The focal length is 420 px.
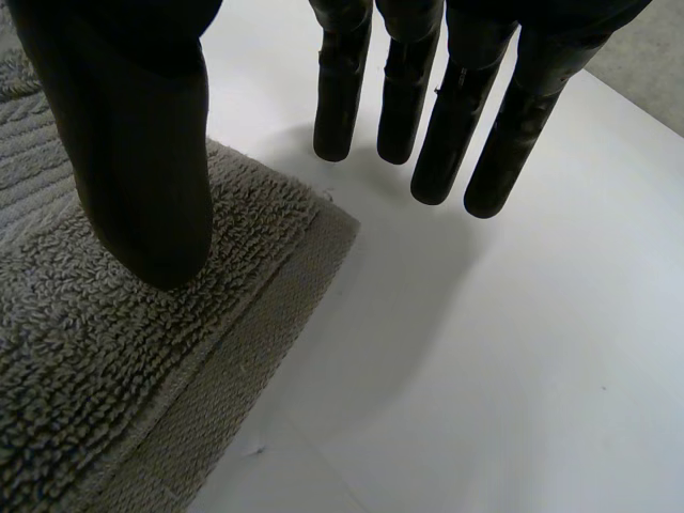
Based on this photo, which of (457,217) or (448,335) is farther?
(457,217)

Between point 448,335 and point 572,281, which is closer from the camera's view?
point 448,335

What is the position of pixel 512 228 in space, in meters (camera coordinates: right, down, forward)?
(0.080, -0.011, 0.192)

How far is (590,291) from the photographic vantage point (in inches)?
7.22

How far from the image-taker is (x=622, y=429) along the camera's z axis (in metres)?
0.141

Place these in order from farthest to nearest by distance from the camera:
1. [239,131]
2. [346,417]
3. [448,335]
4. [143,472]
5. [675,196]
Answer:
[675,196] > [239,131] > [448,335] > [346,417] > [143,472]

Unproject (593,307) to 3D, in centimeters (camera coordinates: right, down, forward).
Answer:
(10.8, 2.3, 17.7)

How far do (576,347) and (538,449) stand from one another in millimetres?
51

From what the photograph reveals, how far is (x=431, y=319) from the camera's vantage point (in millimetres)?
139

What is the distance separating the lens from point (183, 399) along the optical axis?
0.095 meters

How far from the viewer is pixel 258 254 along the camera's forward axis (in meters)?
0.124

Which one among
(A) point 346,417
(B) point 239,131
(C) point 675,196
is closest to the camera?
(A) point 346,417

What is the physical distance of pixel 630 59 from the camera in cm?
45.9

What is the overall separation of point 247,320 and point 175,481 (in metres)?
0.040

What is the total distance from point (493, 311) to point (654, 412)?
0.069 meters

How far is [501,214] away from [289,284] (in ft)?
0.391

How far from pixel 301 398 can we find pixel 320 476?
0.73 inches

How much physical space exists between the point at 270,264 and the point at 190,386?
41 millimetres

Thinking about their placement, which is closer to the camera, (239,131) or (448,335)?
(448,335)

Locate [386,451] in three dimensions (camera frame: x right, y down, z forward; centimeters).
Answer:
(1.2, 5.0, 10.6)

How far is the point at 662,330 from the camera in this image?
7.27 inches

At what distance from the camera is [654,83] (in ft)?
1.492

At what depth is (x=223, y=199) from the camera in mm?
131
